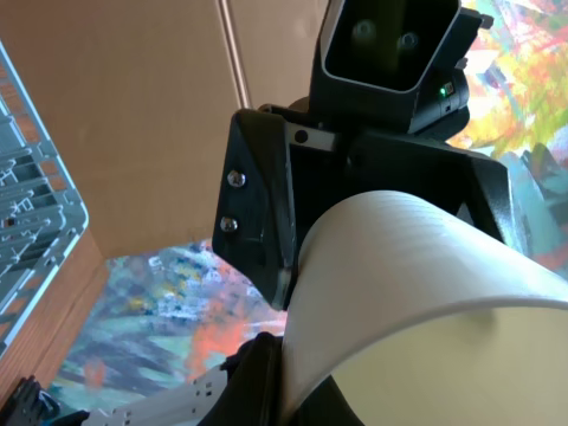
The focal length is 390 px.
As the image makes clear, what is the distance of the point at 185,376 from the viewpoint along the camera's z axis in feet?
3.769

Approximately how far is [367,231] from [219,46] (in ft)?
2.609

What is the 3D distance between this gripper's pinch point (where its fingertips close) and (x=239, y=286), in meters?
0.974

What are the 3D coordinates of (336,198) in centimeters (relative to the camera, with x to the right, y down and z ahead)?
(2.4, -0.7, 17.9)

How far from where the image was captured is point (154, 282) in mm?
1016

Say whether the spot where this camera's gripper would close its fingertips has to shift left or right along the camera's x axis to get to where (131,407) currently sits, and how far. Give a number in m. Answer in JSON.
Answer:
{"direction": "left", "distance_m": 0.180}

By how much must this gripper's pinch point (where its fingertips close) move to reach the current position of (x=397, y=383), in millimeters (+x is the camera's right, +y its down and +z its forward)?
(34, 16, 16)

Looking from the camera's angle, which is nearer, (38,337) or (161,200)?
(38,337)

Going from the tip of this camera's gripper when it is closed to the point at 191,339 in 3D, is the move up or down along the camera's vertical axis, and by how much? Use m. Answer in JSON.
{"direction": "down", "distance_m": 0.327}

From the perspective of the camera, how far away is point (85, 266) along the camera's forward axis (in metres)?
0.870

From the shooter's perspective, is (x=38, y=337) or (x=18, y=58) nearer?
(x=38, y=337)

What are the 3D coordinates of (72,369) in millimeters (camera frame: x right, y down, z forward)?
(-608, 451, 1094)

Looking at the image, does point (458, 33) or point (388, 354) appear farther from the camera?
point (458, 33)

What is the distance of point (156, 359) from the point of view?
1.114 metres

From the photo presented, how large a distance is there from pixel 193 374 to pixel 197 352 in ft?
0.287

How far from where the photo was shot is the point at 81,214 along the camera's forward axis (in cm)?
70.7

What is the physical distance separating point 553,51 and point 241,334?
1042 millimetres

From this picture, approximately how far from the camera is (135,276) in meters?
1.005

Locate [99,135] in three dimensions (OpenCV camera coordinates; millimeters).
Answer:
(-402, -169, 836)

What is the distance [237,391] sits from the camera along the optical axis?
6.4 cm

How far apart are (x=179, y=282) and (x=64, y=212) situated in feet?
1.293

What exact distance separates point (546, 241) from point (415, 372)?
3.733 ft

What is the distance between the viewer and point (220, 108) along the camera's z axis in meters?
0.837

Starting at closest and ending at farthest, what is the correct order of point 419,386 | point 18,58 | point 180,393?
1. point 419,386
2. point 180,393
3. point 18,58

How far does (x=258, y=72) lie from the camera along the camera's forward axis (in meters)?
0.816

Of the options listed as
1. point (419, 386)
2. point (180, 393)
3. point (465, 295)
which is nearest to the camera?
point (465, 295)

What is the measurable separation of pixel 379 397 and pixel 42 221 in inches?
27.56
